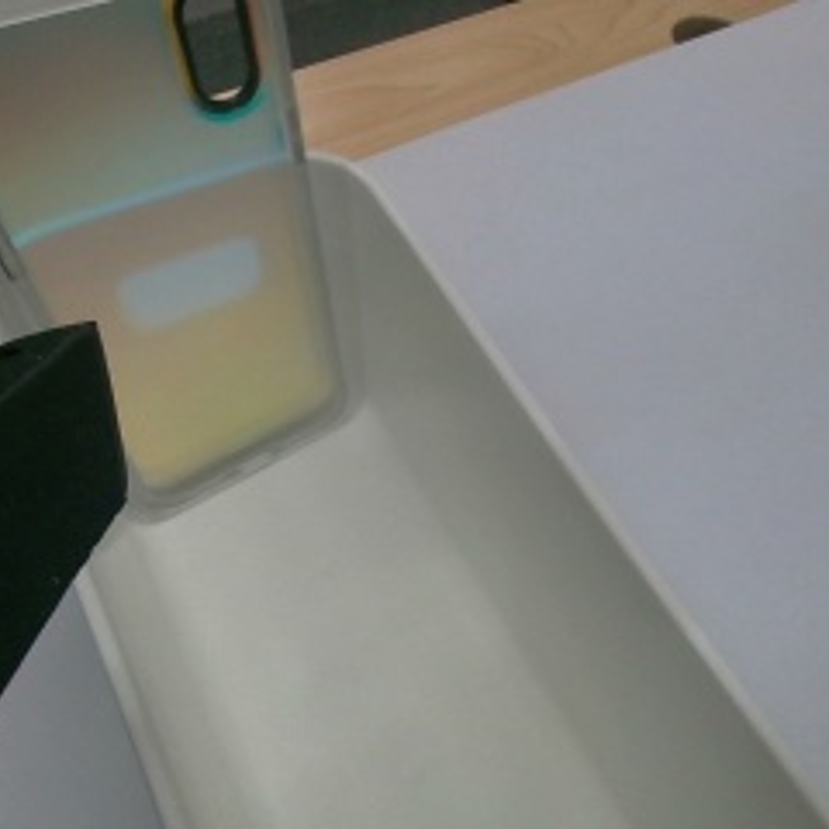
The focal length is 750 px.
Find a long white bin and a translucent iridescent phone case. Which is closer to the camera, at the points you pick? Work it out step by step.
Long white bin: at (405, 658), depth ≈ 21.9 cm
Translucent iridescent phone case: at (105, 112), depth ≈ 15.9 cm
Compare the depths: 15.9 < 21.9
Closer: translucent iridescent phone case
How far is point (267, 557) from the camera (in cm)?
23.2
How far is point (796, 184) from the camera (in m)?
0.349
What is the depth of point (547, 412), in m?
0.272
